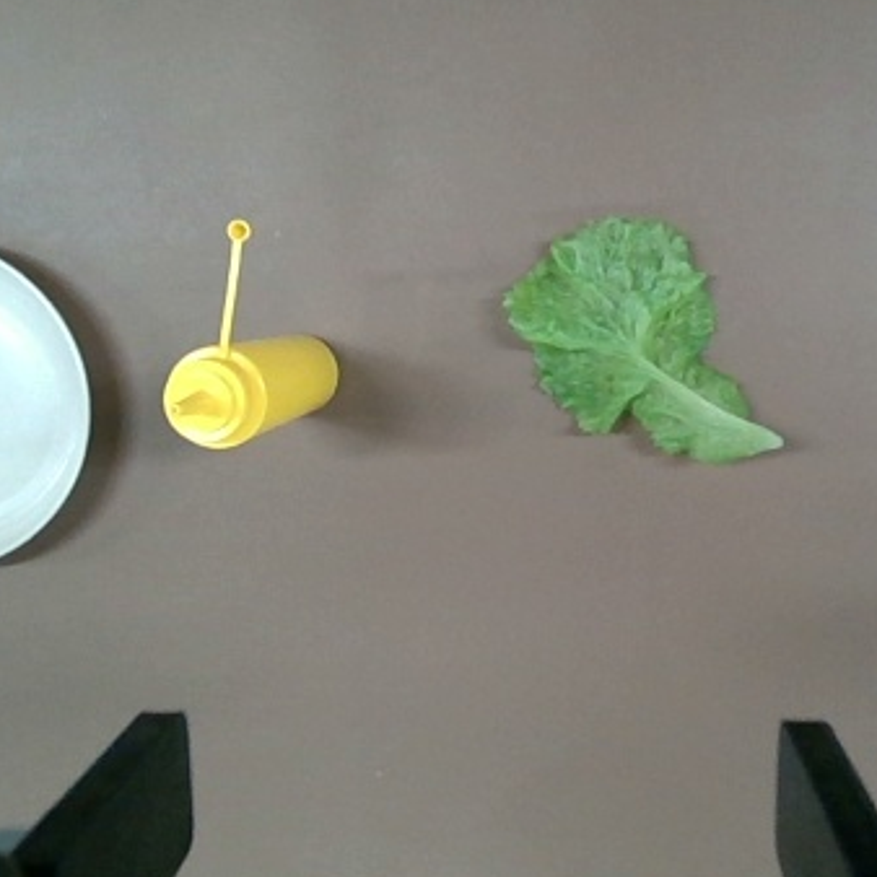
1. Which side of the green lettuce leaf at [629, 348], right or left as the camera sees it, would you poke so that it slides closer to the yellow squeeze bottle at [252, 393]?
Right
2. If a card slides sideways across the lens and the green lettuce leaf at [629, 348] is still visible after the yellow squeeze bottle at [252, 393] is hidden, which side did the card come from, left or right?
Left
